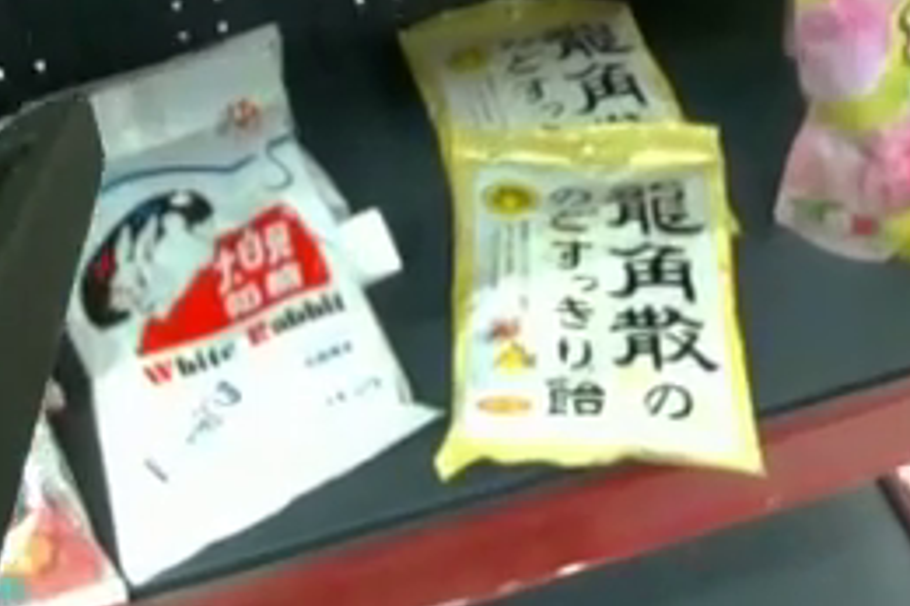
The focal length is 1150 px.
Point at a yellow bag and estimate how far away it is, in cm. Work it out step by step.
Pixel: (593, 306)
Edge pixels: (456, 303), (733, 297)
Span in the image = sqrt((733 - 456)^2 + (303 - 297)^2) = 277 px
Actual span ≈ 12.3 cm
Depth = focal length * actual span / span in the image = 1150 * 12.3 / 277 = 51.1 cm
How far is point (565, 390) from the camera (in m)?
0.480
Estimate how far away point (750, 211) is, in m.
0.577
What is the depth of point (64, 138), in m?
0.119
